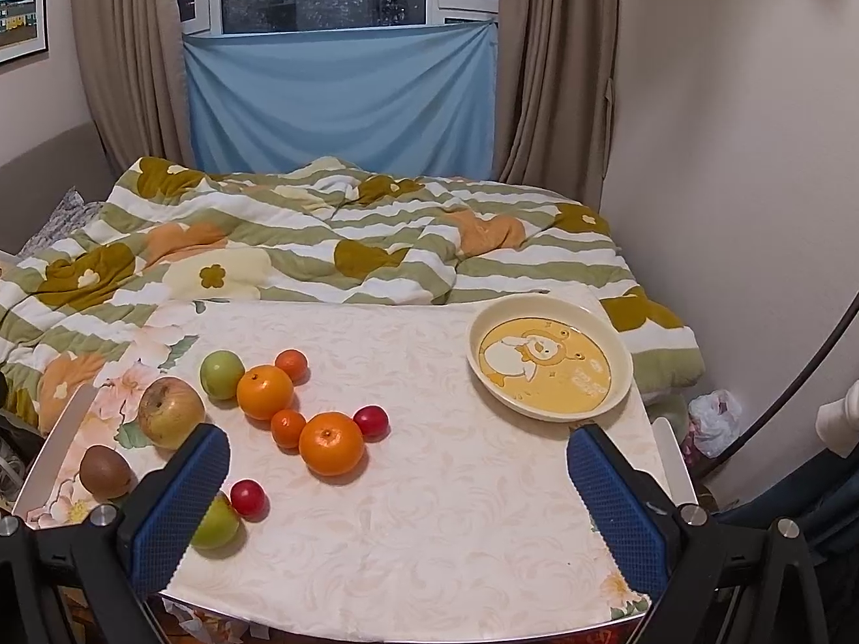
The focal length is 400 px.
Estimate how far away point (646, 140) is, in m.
1.004
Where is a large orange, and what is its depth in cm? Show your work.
Location: (332, 439)
Opposite edges: (299, 452), (362, 436)
Apparent size = √((362 - 299)² + (452 - 436)²) = 65 px
Actual size ≈ 5.7 cm
Distance = focal length × actual size / apparent size = 400 × 5.7 / 65 = 35.1 cm
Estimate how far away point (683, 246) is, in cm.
88.0
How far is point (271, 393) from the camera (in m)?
0.368
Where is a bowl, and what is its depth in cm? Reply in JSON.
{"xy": [524, 339], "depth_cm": 47.8}
